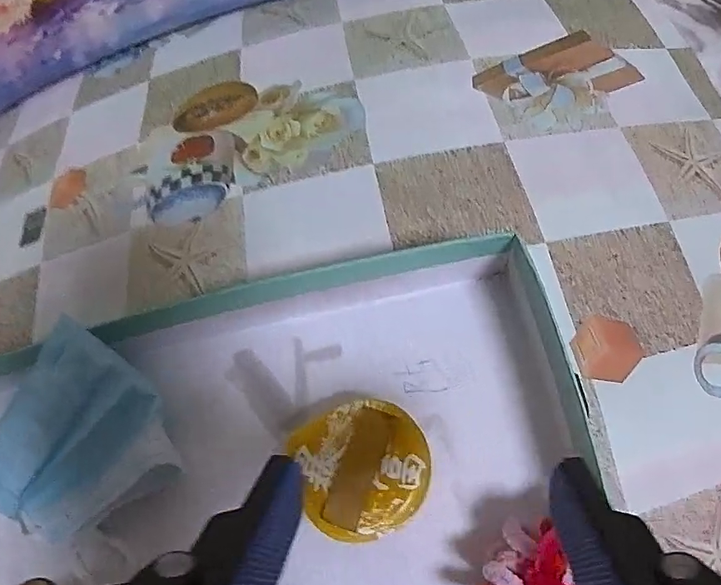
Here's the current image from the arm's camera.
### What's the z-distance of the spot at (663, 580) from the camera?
The depth is 2.4 in.

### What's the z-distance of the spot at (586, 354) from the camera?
The depth is 7.5 in.

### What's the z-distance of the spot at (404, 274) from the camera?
The depth is 7.8 in.

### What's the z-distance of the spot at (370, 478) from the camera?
The depth is 6.5 in.

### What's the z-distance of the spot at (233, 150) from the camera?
The depth is 10.3 in.

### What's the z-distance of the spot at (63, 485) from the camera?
The depth is 6.7 in.

